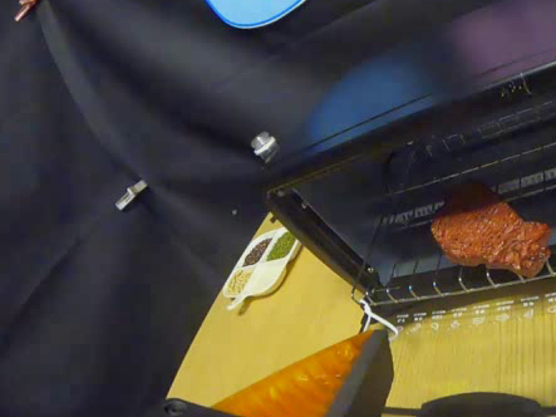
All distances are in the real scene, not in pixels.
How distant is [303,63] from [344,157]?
1.873 ft

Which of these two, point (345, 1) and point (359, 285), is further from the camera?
point (345, 1)

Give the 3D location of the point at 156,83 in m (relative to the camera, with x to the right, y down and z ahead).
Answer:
(-0.310, -0.299, 0.892)

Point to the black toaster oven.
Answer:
(534, 128)

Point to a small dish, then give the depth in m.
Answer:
(261, 266), 0.609 m

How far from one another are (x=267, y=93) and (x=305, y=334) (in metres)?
0.557

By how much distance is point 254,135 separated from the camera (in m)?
0.882

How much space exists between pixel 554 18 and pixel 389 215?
253 millimetres

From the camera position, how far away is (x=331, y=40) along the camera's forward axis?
69.4 cm

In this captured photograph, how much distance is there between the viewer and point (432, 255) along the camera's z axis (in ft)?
1.086

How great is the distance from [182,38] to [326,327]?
0.714m

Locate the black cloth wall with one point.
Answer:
(83, 116)

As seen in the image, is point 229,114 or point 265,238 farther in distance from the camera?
point 229,114

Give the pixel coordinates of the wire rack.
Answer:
(473,283)

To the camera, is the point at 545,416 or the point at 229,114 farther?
the point at 229,114

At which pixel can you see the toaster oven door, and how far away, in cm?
(523, 330), 24.6 cm

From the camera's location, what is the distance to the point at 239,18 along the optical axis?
740mm

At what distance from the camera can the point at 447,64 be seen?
23.5 cm

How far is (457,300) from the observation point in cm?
31.1

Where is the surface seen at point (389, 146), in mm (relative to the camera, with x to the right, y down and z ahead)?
(62, -40, 220)

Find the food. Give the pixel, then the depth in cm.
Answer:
[491,232], 23.6 cm

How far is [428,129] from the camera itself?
20.0cm

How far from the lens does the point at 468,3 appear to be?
53.9 cm
